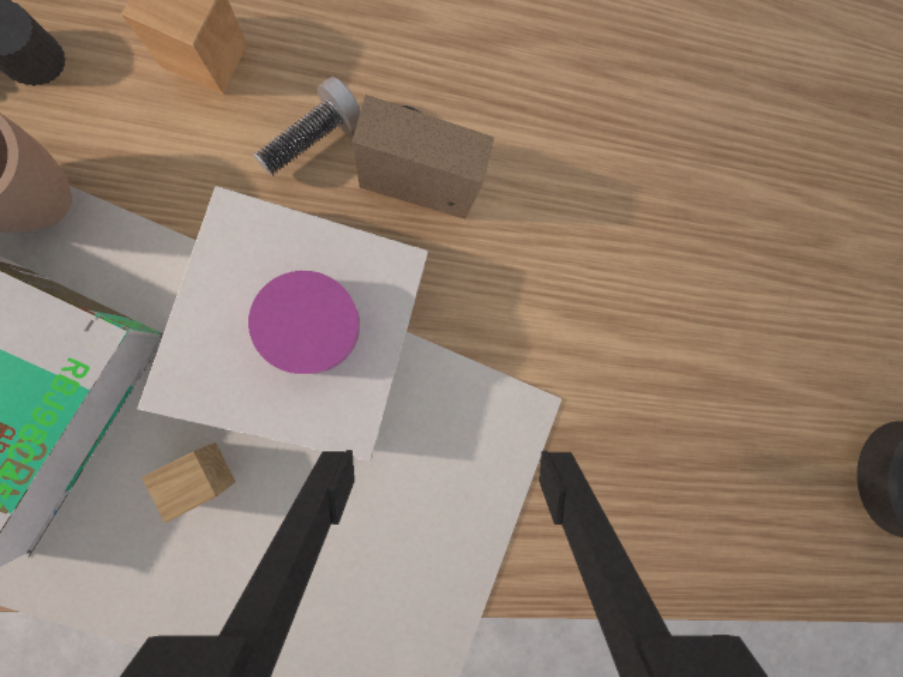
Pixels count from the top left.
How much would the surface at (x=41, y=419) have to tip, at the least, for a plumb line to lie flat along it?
about 90 degrees
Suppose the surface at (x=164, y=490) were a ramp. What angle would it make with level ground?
about 0 degrees
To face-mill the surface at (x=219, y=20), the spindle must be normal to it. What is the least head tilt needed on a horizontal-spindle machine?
about 0 degrees
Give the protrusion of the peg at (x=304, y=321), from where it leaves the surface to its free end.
about 1.8 centimeters
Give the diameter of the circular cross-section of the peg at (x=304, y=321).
about 5.3 centimeters
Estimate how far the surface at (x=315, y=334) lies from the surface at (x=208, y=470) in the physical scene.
about 9.6 centimeters
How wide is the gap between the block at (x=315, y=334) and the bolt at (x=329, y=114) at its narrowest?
about 2.2 centimeters
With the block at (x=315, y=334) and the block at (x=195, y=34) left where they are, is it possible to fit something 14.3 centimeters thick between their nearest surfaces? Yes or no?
no
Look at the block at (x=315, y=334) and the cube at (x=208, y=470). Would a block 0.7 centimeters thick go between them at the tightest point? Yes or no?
yes
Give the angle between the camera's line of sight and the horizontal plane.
about 80 degrees
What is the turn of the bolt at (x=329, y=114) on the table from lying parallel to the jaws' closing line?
about 44 degrees
